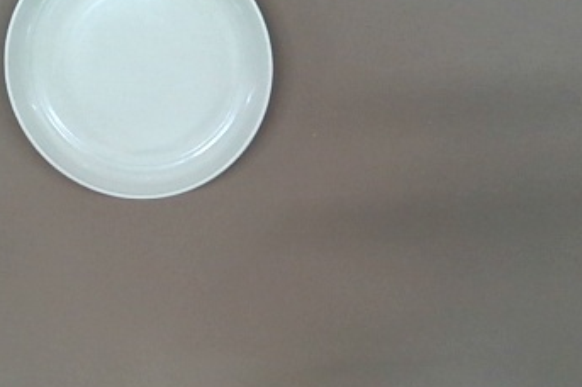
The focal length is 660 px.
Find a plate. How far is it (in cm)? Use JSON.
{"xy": [139, 56], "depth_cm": 50.3}
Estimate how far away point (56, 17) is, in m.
0.489
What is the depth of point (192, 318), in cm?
58.5
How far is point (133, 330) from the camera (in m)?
0.588
